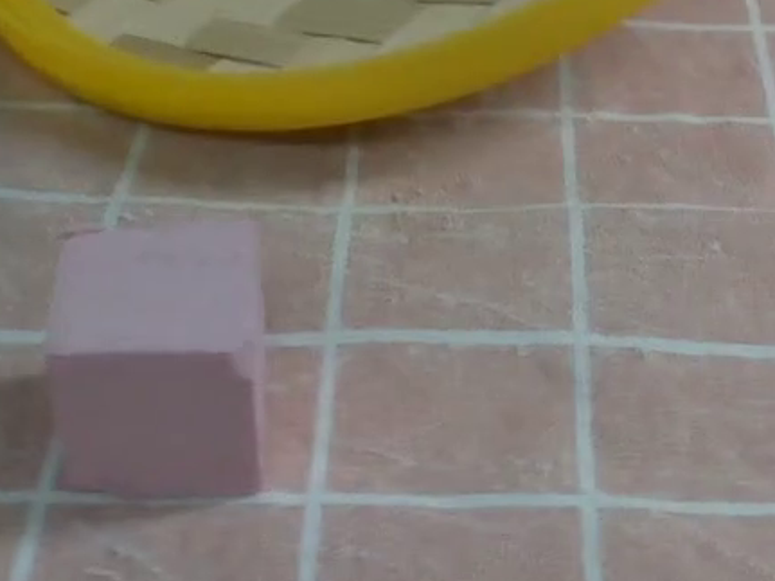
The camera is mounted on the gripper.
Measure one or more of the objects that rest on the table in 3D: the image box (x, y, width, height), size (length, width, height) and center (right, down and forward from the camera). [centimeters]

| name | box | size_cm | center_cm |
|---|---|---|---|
| pink cube | [47, 221, 217, 275] | [3.5, 3.3, 3.6] | [-3.9, 1.5, 29.0] |

